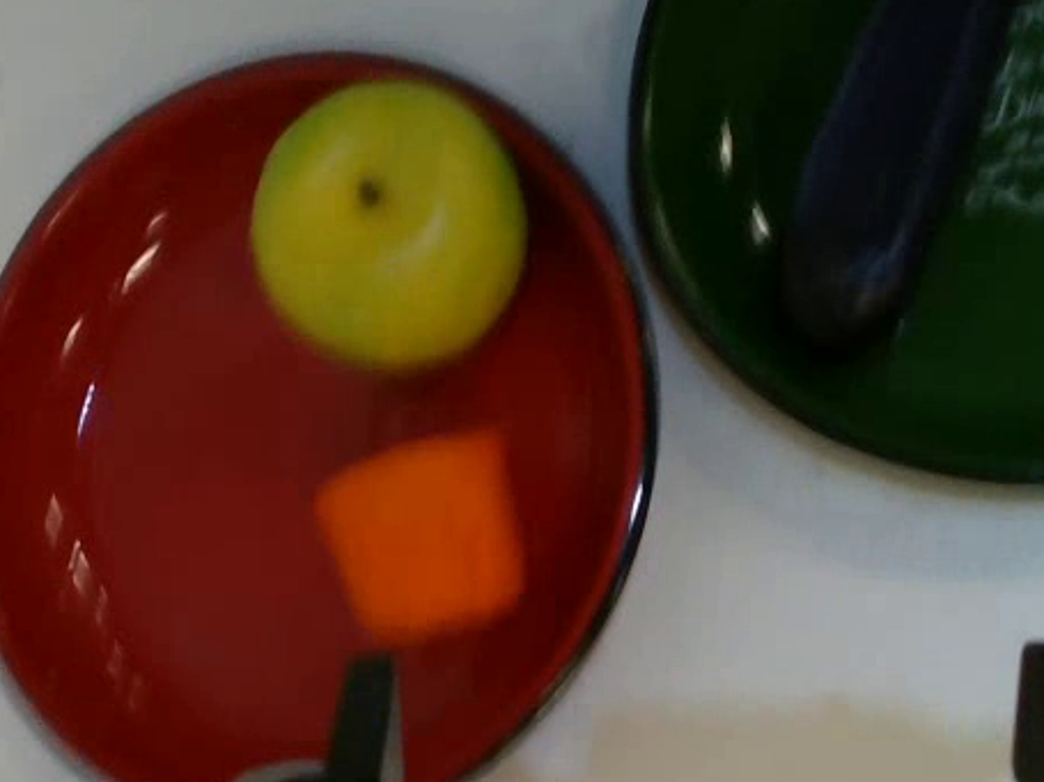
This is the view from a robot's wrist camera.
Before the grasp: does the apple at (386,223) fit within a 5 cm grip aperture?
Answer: nope
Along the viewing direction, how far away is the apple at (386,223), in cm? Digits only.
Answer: 40.2
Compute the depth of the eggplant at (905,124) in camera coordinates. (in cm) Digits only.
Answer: 38.4
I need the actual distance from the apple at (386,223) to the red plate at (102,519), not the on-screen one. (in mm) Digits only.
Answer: 163
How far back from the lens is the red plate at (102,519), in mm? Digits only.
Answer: 489
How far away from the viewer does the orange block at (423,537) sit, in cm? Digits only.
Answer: 39.5
